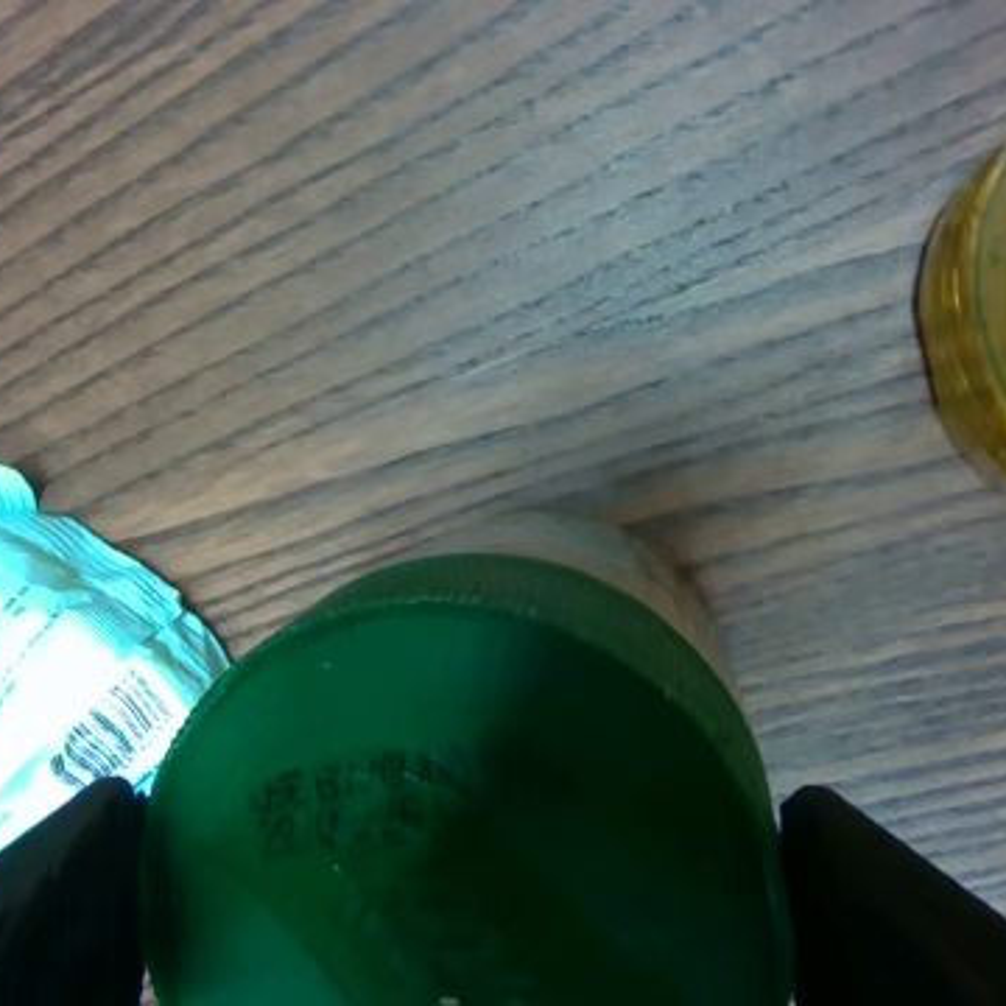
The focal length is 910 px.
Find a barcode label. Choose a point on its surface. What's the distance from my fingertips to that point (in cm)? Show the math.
Where the fingertips would meet: pixel (485, 831), depth ~ 9.5 cm
Barcode label: pixel (124, 727), depth ~ 16.2 cm
Forward = object depth - fingertip depth = 16.2 - 9.5 = 6.7 cm
Right of the fingertips ~ -6.5 cm
Down from the fingertips ~ 0.6 cm
Straight-line distance = sqrt(forward**2 + right**2 + down**2) = sqrt(6.7**2 + (-6.5)**2 + 0.6**2) = 9.4 cm
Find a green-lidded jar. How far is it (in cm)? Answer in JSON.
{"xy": [459, 811], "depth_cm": 8.2}
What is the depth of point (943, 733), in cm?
15.8
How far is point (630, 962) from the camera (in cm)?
8.0
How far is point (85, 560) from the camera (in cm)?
17.6
